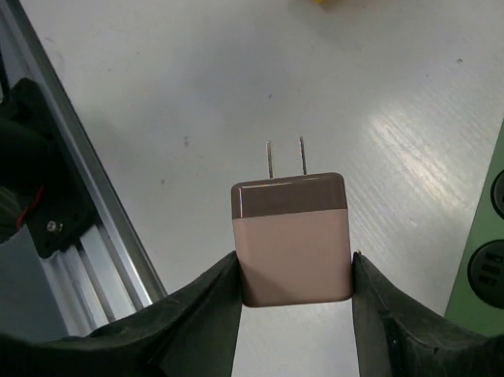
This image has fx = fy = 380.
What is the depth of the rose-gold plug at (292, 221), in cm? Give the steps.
Physical span ≈ 4.0 cm
Edge pixels: (233, 226), (347, 217)
Span in pixels = √((347 − 233)² + (226 − 217)²) = 114 px
Depth = focal length × physical span ÷ span in pixels = 380 × 4.0 ÷ 114 = 13.3 cm
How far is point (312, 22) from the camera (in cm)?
30.4
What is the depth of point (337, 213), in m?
0.13
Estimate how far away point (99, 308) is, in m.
0.33
